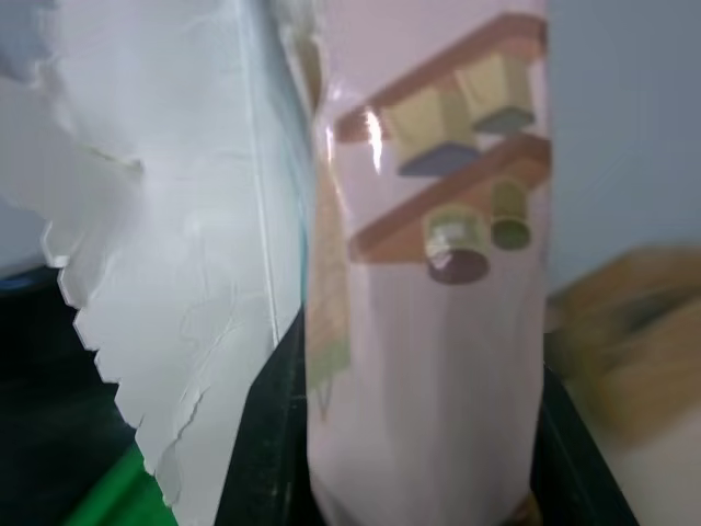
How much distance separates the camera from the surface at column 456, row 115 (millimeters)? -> 67 mm
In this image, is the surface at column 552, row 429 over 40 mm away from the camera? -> Yes
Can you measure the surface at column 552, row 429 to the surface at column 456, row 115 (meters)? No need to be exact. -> 0.05 m
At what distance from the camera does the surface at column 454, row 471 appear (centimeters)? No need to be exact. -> 7 cm
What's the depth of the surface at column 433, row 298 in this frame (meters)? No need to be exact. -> 0.07 m
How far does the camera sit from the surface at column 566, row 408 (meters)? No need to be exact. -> 0.07 m
